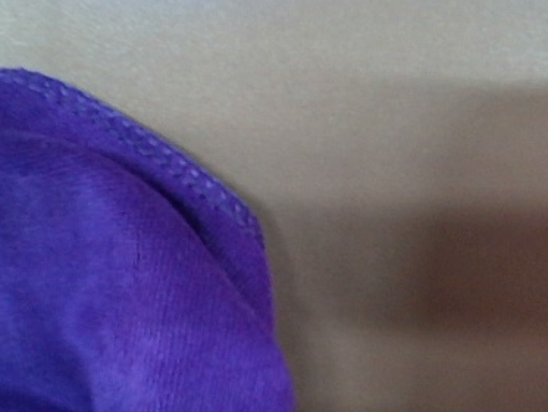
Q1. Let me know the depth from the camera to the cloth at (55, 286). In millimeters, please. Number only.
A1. 117

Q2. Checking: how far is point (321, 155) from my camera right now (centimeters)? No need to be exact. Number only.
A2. 14

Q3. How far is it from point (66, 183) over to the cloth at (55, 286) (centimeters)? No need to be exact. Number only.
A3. 2

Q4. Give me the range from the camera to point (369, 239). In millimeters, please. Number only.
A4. 140

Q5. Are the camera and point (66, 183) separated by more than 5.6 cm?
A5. Yes.

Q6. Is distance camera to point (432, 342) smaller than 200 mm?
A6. Yes.

